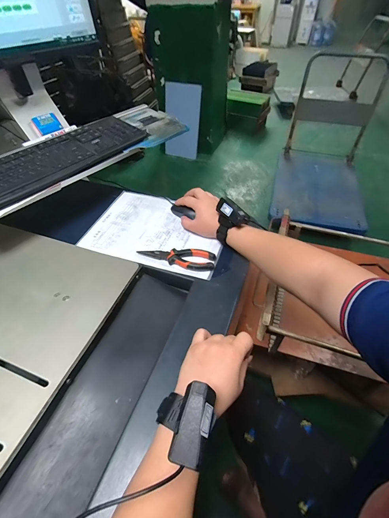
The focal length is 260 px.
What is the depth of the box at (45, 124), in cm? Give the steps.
Opposite edges: (33, 128), (58, 120)
Actual size across the view: about 6.7 cm
Size in pixels = sqrt((58 - 33)^2 + (128 - 120)^2) = 26 px
Distance = focal length * actual size / size in pixels = 260 * 6.7 / 26 = 67.0 cm
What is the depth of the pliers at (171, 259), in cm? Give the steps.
Opposite edges: (136, 251), (215, 261)
Actual size across the view: about 15.9 cm
Size in pixels = sqrt((215 - 136)^2 + (261 - 251)^2) = 80 px
Distance = focal length * actual size / size in pixels = 260 * 15.9 / 80 = 51.7 cm
